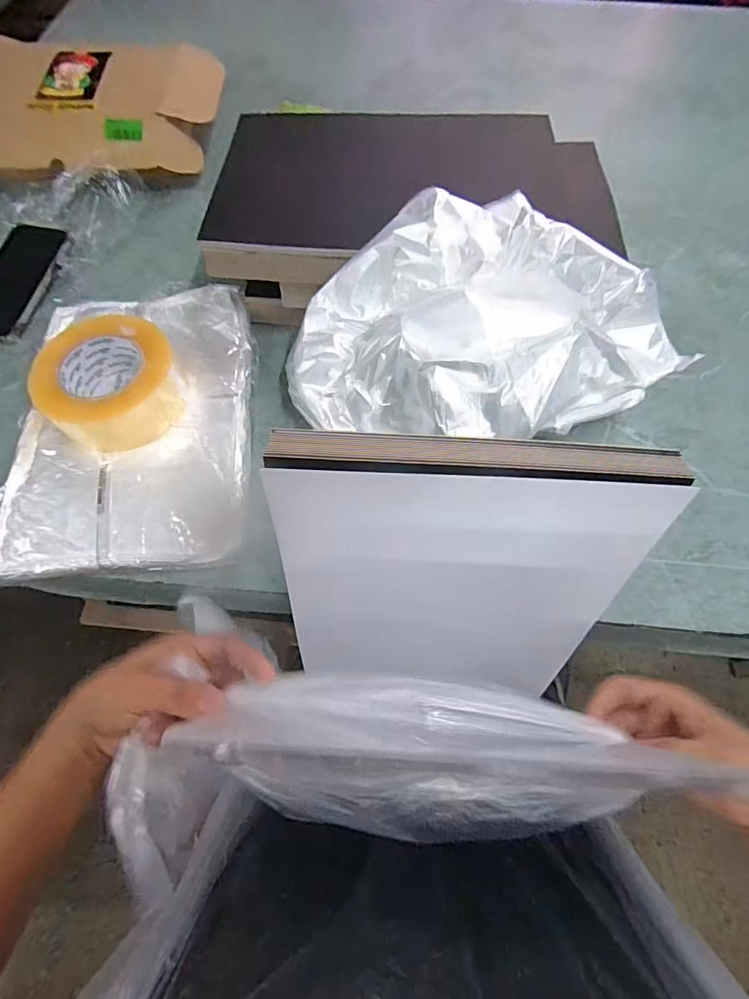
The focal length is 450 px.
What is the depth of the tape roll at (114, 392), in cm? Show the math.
Opposite edges: (26, 386), (179, 386)
Physical span ≈ 15.0 cm
Apparent span = 179 - 26 = 153 px
Depth = focal length * physical span / apparent span = 450 * 15.0 / 153 = 44.1 cm
